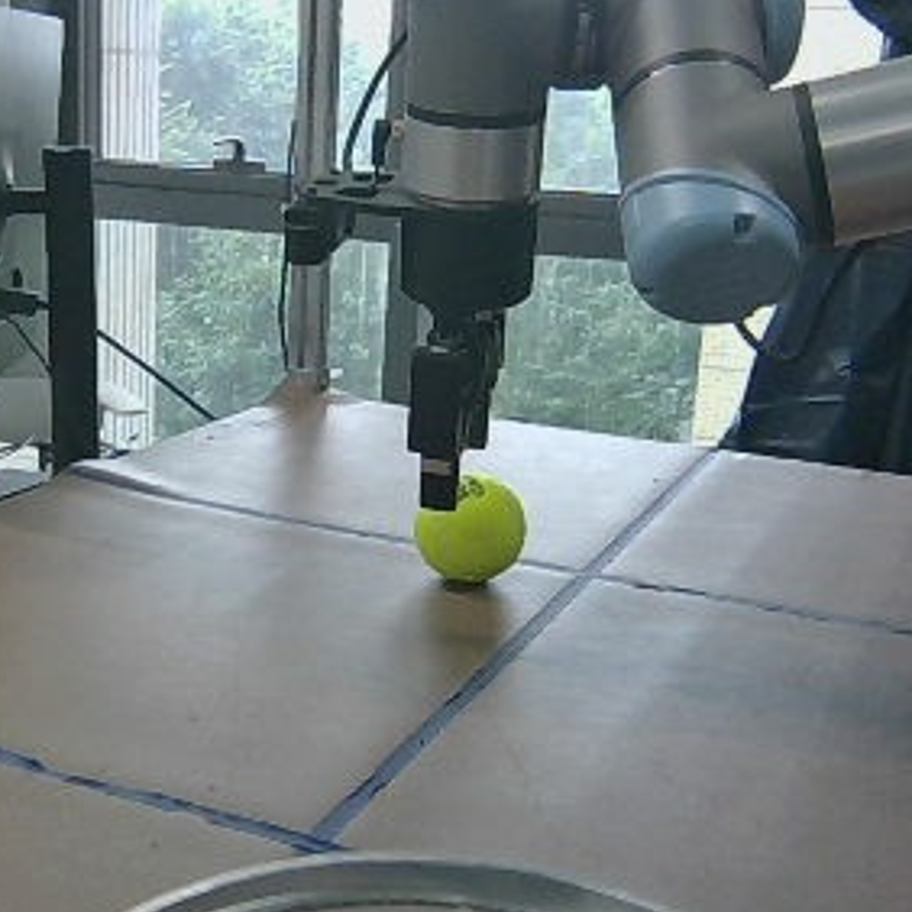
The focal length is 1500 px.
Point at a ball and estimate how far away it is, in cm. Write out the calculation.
Pixel: (470, 541)
Endpoints: (432, 563), (517, 498)
Size in the image = sqrt((517 - 432)**2 + (563 - 498)**2) = 107 px
Actual size ~ 6.4 cm
Distance from the camera = focal length * actual size / size in the image = 1500 * 6.4 / 107 = 89.7 cm
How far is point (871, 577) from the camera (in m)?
0.963
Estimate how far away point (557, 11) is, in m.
0.726
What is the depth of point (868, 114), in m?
0.665
